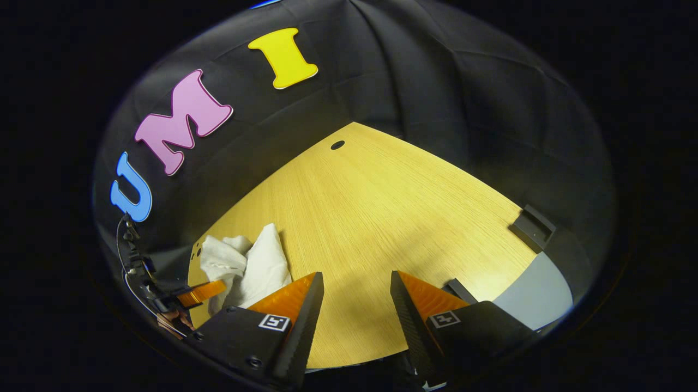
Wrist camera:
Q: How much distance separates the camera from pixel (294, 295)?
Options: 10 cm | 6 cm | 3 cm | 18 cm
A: 10 cm
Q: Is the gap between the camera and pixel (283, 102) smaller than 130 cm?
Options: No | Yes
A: Yes
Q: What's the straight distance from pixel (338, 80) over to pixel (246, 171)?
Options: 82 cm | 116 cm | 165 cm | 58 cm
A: 58 cm
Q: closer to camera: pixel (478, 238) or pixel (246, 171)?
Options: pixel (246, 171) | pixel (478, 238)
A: pixel (478, 238)
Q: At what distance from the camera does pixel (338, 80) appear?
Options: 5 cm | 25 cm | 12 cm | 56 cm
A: 56 cm
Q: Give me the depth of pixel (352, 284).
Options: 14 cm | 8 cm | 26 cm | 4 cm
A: 26 cm
